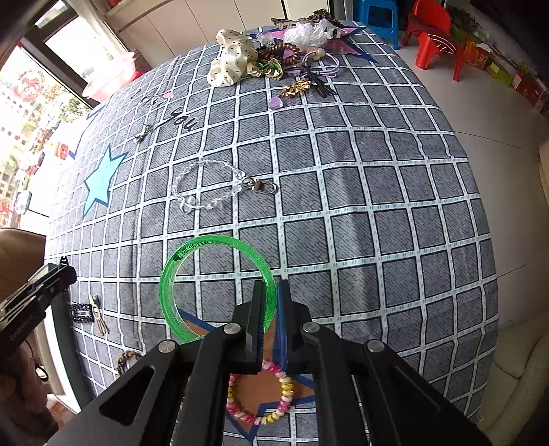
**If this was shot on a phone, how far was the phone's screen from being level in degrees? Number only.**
18

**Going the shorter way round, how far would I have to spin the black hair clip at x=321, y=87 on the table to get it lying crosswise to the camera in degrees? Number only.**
66

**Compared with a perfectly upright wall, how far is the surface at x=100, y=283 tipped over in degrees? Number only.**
90

